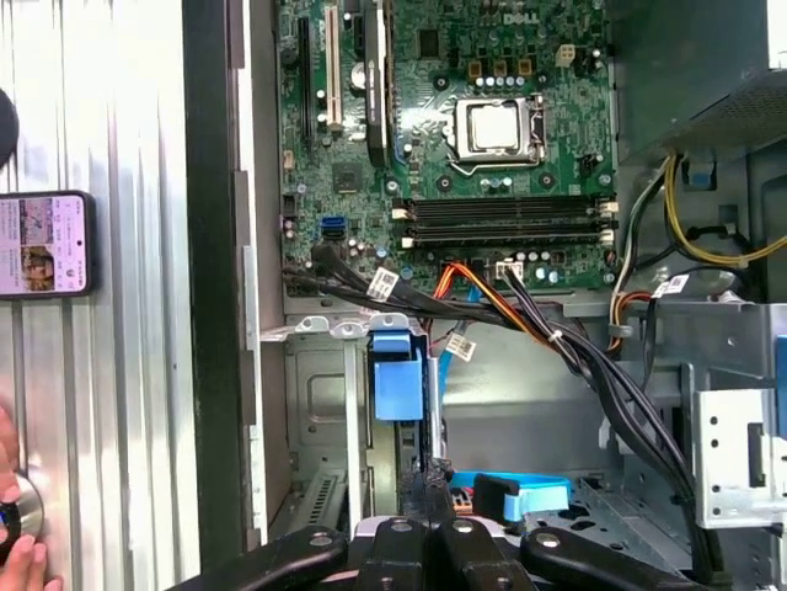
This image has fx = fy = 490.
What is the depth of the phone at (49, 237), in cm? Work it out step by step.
True size ≈ 8.0 cm
Edge pixels: (49, 191), (49, 297)
Size in pixels = 297 − 191 = 106 px
Distance from the camera = focal length × true size ÷ size in pixels = 490 × 8.0 ÷ 106 = 37.0 cm
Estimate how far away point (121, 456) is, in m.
0.38
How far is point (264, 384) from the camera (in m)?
0.31
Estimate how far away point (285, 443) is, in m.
0.35
